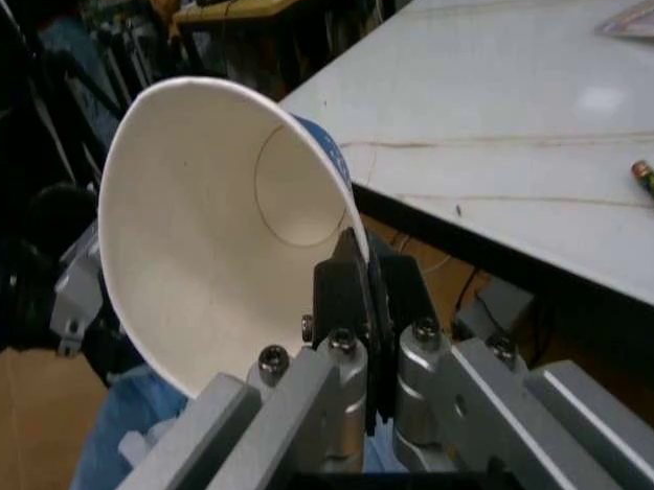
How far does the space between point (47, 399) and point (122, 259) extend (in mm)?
1668

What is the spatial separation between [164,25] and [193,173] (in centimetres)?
218.4

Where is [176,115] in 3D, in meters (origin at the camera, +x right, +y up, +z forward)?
(-0.063, 0.041, 0.140)

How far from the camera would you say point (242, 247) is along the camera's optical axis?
186mm

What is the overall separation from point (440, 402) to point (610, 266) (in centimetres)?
20.5

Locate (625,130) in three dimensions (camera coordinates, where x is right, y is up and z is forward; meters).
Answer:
(0.263, 0.076, 0.298)

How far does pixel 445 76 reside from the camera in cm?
45.4

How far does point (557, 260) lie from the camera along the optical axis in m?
0.234

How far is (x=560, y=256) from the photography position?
0.234 m

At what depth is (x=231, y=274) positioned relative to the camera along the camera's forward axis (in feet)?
0.600

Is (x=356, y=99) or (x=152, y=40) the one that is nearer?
(x=356, y=99)

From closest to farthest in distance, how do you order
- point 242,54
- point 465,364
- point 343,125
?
point 465,364 → point 343,125 → point 242,54

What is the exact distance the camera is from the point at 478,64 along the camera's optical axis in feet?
1.480

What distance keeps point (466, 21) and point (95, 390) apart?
5.122 feet

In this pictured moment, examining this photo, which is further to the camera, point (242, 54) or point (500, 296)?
point (242, 54)

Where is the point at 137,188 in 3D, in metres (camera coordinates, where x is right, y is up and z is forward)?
(-0.085, 0.019, 0.150)

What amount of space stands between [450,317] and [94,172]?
109.9cm

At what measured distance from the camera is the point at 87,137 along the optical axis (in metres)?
0.863

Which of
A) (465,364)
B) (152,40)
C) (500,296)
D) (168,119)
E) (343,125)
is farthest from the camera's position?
(152,40)

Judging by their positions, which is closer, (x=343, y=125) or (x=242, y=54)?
(x=343, y=125)

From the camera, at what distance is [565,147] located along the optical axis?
30.5cm

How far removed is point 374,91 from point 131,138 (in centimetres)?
39.9

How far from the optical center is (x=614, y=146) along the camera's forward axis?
288 millimetres
